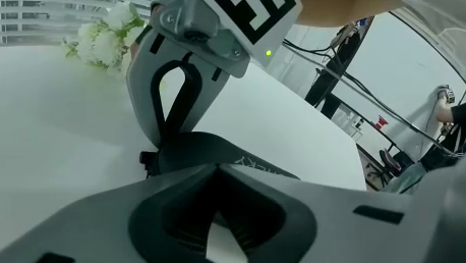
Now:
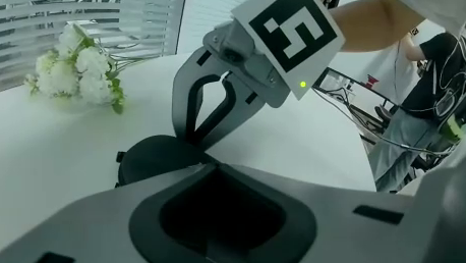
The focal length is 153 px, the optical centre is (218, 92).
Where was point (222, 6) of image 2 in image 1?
hidden
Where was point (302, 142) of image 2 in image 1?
[307, 159]
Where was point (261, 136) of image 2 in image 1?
[272, 145]
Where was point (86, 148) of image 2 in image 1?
[116, 116]
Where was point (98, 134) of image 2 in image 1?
[128, 106]
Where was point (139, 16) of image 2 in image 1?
hidden
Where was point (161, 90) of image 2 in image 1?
hidden
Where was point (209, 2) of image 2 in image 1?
hidden
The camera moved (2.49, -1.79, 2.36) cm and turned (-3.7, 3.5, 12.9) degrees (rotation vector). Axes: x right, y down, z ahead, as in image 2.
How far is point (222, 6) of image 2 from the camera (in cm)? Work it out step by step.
Same point in image 1: hidden, so can't triangulate
Depth by eye: about 55.5 cm
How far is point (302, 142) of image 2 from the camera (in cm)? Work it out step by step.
Same point in image 1: (307, 159)
Lens distortion: too large to triangulate
Depth by eye: about 26.0 cm
